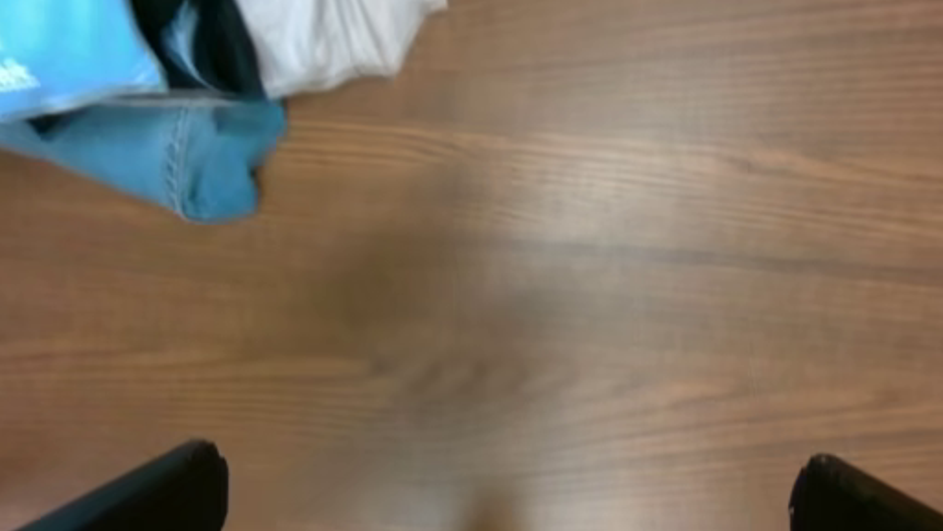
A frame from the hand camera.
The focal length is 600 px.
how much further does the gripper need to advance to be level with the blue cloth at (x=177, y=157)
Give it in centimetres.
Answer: 28.2
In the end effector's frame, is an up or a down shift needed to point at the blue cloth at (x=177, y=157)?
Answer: down
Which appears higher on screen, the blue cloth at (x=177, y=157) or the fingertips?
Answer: the blue cloth at (x=177, y=157)
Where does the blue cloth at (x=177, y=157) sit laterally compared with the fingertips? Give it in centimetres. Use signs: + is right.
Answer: -20.5
